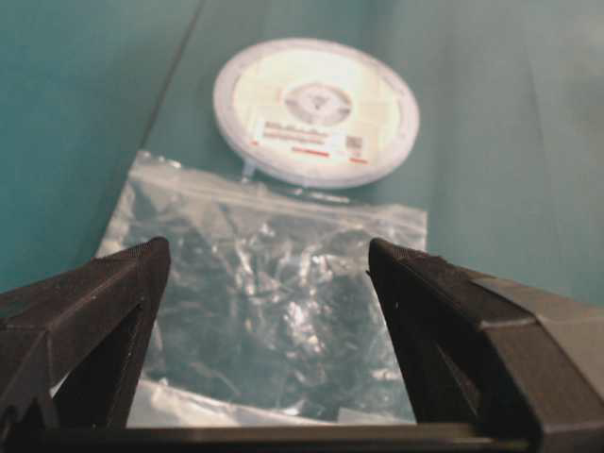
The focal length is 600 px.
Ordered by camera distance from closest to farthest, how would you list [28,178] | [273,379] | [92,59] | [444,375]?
[444,375] → [273,379] → [28,178] → [92,59]

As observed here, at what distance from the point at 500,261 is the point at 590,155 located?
16.5cm

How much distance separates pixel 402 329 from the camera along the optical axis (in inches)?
5.51

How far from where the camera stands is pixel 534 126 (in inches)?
21.22

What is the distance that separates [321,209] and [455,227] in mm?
103

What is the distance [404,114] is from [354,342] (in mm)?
224

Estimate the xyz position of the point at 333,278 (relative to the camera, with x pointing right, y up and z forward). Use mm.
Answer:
(29, -38, 407)

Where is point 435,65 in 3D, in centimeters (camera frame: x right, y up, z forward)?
(13.8, 15.1, 57.6)

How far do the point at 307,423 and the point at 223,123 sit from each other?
24.6 centimetres

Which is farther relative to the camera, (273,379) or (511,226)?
(511,226)

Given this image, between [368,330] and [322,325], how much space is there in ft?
0.098

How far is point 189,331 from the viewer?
1.217ft

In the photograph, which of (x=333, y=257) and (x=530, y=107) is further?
(x=530, y=107)

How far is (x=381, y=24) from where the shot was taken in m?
0.606

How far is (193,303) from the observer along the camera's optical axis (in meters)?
0.384

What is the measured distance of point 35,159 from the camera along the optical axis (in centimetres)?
44.5

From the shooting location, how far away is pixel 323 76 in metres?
0.532

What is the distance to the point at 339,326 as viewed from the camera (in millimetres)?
385

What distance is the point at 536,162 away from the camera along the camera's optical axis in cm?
51.0

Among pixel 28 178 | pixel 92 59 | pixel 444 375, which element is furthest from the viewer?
pixel 92 59

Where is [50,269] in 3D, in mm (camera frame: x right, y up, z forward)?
(-156, -30, 390)

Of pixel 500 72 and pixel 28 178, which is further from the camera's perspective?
pixel 500 72

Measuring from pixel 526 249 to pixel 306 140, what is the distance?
0.617 ft
